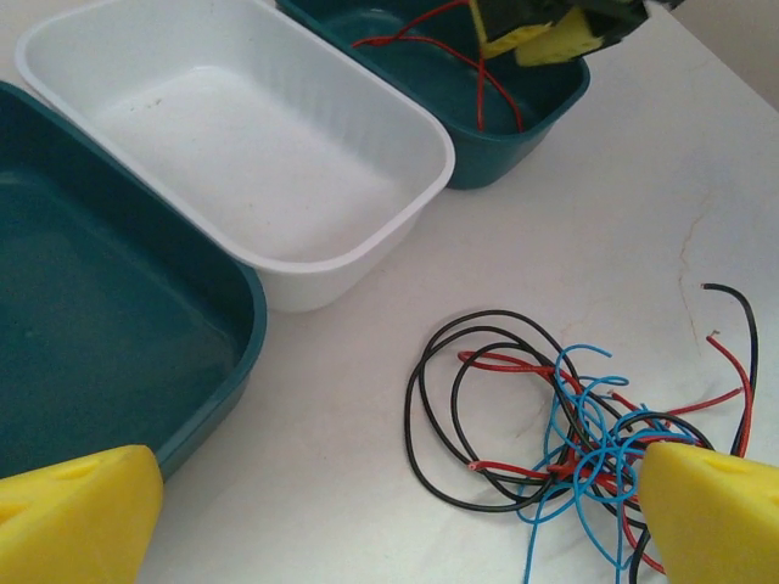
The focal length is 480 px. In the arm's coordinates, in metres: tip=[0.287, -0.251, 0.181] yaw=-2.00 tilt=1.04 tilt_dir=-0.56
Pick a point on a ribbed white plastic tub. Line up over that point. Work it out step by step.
Ribbed white plastic tub: pixel (365, 116)
Going straight down, the gripper lands at: (325, 548)
Offset right in the image ≈ 0.006 m
Offset up in the image ≈ 0.263 m
Image right, in the arm's axes = (cos(yaw), sin(yaw)) = (cos(-2.00), sin(-2.00)) = (-0.416, -0.909)
Image up, in the arm's axes = (-sin(yaw), cos(yaw)) = (0.909, -0.416)
Move = offset right × image right + offset up × image up = 0.006 × (-0.416, -0.909) + 0.263 × (0.909, -0.416) = (0.237, -0.115) m
Target = tip + move = (0.287, -0.251) + (0.237, -0.115) = (0.524, -0.366) m
Length of the move = √(0.237² + (-0.115)²) = 0.263 m
Lined up before moving (within 0.02 m)? 0.263 ≥ 0.02, so no
